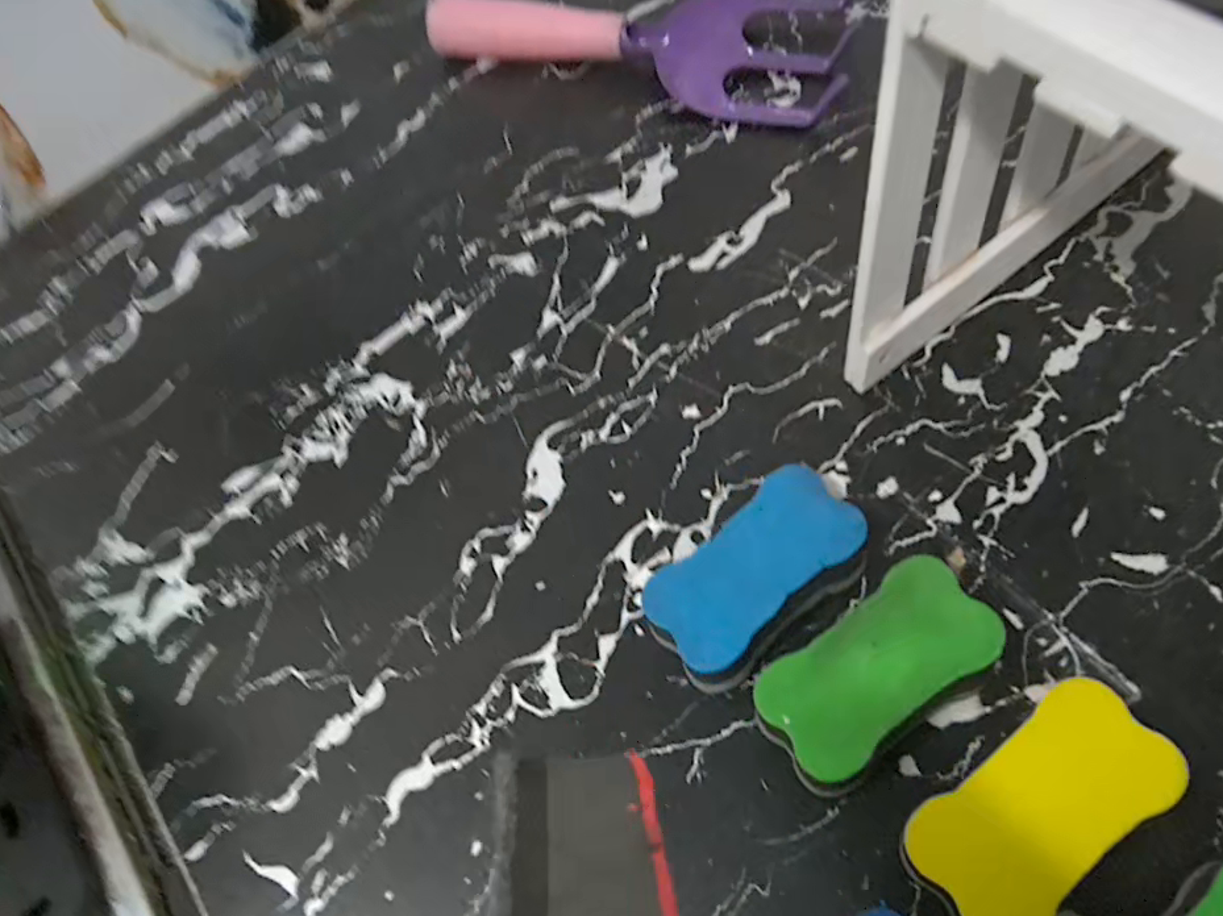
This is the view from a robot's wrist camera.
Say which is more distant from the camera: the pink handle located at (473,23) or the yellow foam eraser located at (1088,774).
pink handle
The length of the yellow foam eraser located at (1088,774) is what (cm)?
6.8
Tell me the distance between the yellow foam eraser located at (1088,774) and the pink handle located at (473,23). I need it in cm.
41.1
